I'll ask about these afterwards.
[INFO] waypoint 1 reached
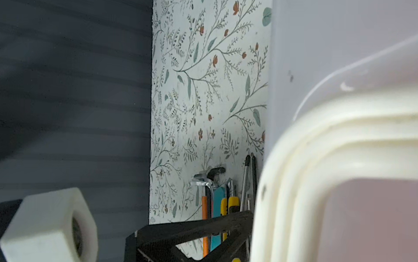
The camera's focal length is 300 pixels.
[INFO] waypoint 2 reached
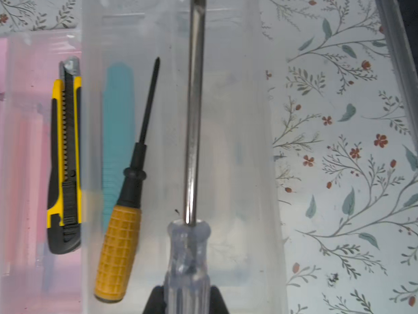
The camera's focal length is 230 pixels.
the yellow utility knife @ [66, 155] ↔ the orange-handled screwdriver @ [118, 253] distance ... 10.0 centimeters
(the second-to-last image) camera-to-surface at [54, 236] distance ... 12.0 centimeters
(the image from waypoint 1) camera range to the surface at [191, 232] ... 20.3 centimeters
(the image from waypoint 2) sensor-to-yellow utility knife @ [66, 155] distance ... 18.3 centimeters
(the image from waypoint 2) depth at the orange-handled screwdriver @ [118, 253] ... 13.3 centimeters
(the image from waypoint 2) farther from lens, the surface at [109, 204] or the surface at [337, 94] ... the surface at [337, 94]
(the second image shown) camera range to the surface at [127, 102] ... 16.6 centimeters
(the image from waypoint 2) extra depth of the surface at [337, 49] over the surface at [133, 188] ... 17.4 centimeters
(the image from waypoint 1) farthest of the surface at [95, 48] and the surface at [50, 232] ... the surface at [95, 48]
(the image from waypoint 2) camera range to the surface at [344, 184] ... 29.2 centimeters
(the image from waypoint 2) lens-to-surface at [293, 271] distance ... 26.9 centimeters
